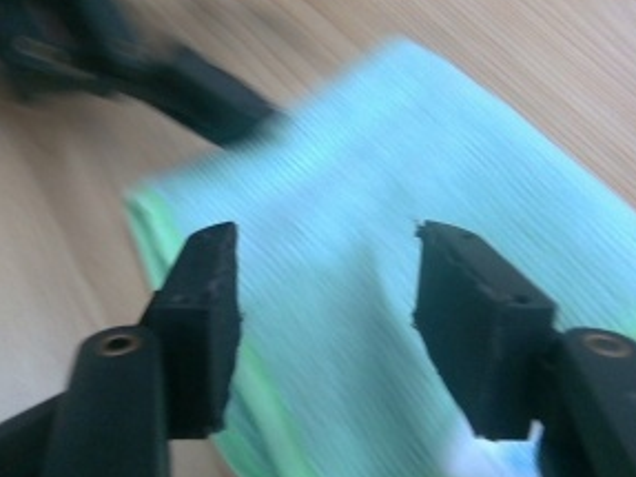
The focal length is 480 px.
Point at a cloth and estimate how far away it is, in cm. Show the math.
Pixel: (395, 222)
Endpoints: (229, 461), (535, 128)
Apparent span = sqrt((535 - 229)^2 + (461 - 128)^2) = 452 px
Real span: about 15.5 cm
Depth = focal length * real span / apparent span = 480 * 15.5 / 452 = 16.5 cm
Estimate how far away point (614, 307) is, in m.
0.144
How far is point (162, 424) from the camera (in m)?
0.056
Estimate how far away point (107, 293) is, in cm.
16.8
